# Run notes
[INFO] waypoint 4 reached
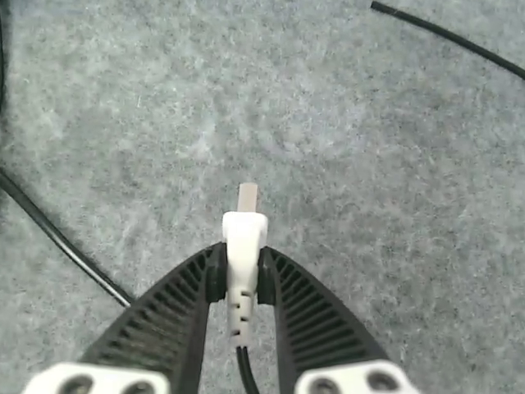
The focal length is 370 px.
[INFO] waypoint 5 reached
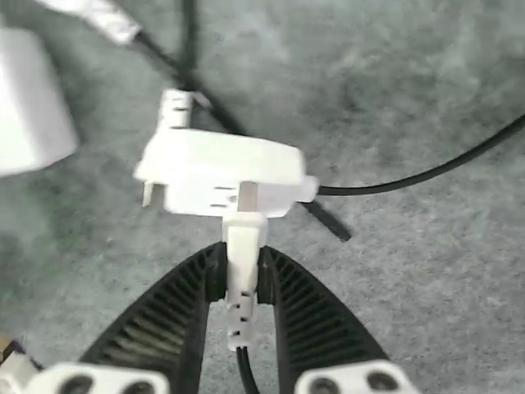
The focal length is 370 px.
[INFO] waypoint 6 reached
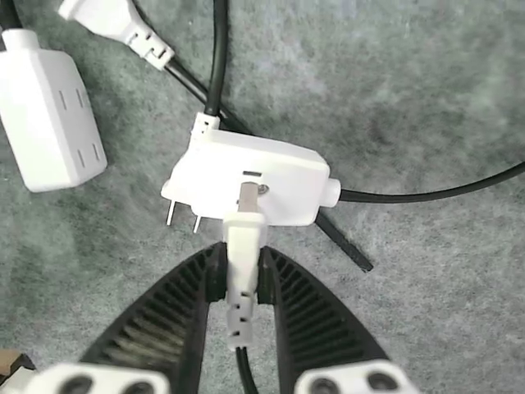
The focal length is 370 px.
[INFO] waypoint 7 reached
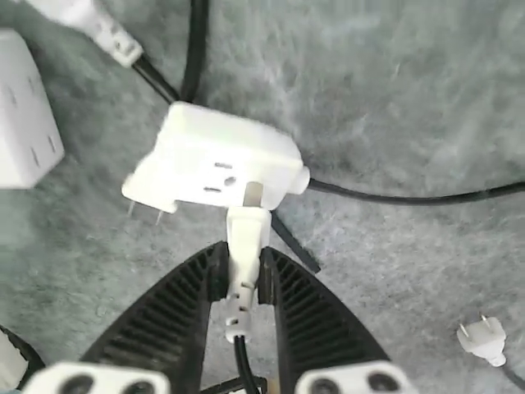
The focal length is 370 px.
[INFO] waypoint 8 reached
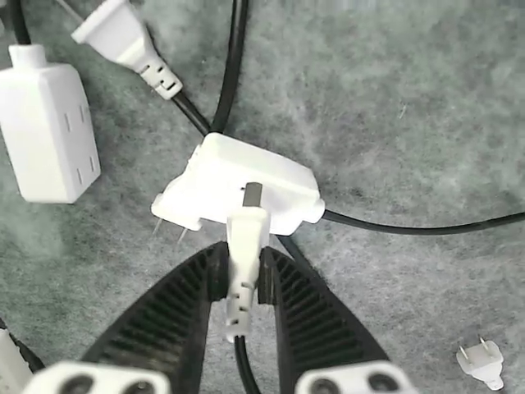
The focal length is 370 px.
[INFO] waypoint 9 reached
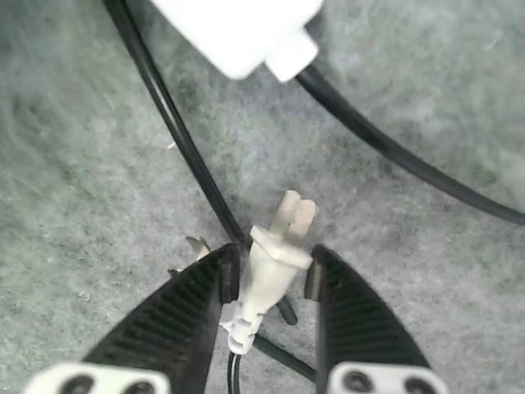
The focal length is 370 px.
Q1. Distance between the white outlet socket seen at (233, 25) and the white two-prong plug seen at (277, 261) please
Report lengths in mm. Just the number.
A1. 65

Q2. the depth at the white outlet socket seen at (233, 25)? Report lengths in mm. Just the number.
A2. 79

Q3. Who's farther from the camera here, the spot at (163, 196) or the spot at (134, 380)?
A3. spot at (163, 196)

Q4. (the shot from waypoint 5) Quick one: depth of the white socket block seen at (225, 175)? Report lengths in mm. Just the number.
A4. 127

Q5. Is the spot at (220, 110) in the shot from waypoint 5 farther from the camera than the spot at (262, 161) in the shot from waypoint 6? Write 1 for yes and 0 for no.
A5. 1

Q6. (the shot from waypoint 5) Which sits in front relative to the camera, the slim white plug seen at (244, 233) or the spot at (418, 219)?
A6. slim white plug seen at (244, 233)

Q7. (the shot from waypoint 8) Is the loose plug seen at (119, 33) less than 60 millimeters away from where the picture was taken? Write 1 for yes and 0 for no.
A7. 0

